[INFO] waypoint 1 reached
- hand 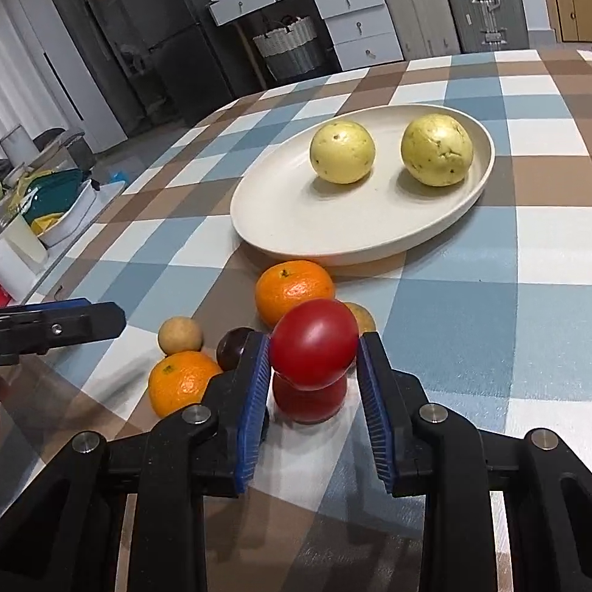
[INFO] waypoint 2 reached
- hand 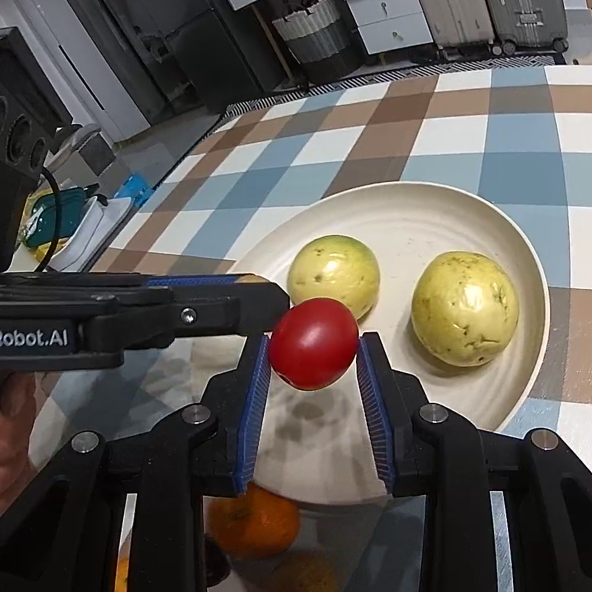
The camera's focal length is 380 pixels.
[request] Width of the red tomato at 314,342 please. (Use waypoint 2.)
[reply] 0.027 m
